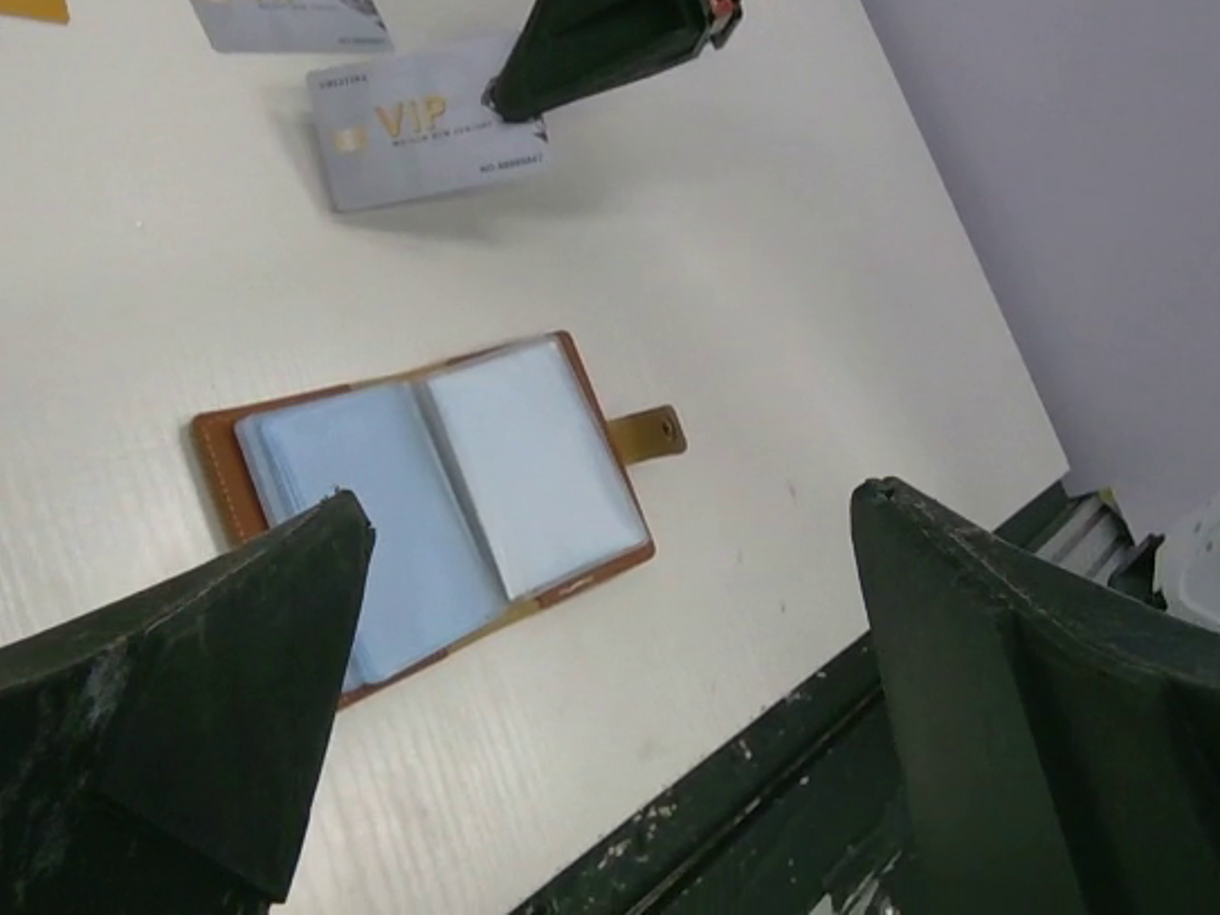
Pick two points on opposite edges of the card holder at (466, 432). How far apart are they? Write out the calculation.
True span ≈ 10.3 cm
Edges: (403, 375), (521, 617)
Span in pixels = √((521 − 403)² + (617 − 375)²) = 269 px
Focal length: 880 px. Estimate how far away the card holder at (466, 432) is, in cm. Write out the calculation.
Distance from the camera = focal length × true span / span in pixels = 880 × 10.3 / 269 = 33.7 cm
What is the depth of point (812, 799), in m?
0.412
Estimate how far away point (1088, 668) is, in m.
0.071
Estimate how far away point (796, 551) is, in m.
0.465
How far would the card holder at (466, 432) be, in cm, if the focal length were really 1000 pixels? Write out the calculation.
Distance from the camera = focal length × true span / span in pixels = 1000 × 10.3 / 269 = 38.3 cm
